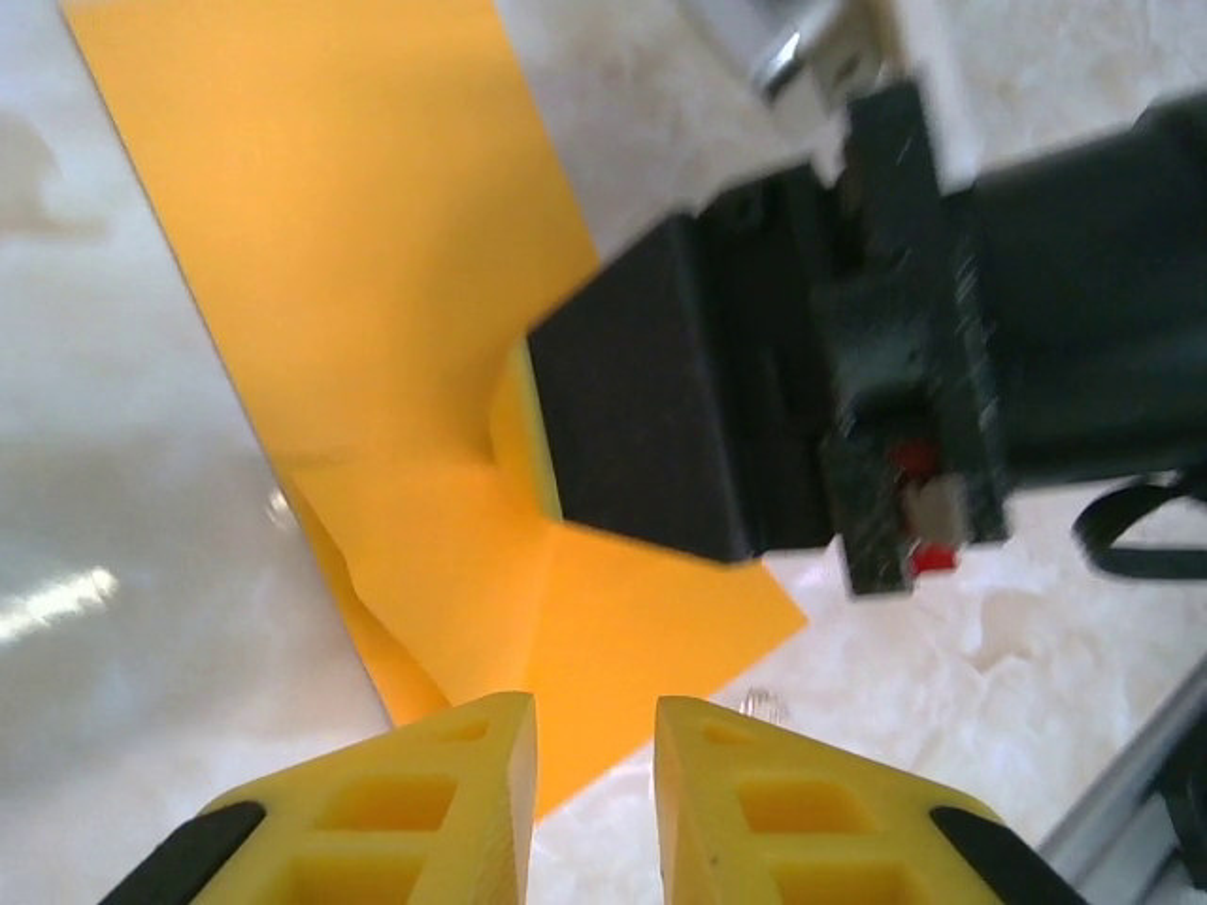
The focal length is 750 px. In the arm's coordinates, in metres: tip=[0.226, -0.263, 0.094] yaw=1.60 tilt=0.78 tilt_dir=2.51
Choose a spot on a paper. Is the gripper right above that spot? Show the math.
Paper: at (346, 159)
Going straight down, the gripper lands at: (408, 656)
Offset right in the image ≈ -0.019 m
Offset up in the image ≈ 0.110 m
Image right, in the arm's axes = (cos(yaw), sin(yaw)) = (cos(1.60), sin(1.60)) = (-0.029, 1.000)
Image up, in the arm's axes = (-sin(yaw), cos(yaw)) = (-1.000, -0.029)
Move = offset right × image right + offset up × image up = -0.019 × (-0.029, 1.000) + 0.110 × (-1.000, -0.029) = (-0.109, -0.022) m
New position = tip + move = (0.226, -0.263) + (-0.109, -0.022) = (0.117, -0.285) m
Distance to move = √((-0.109)² + (-0.022)²) = 0.111 m
Lined up (within 0.02 m)? 0.111 ≥ 0.02, so no
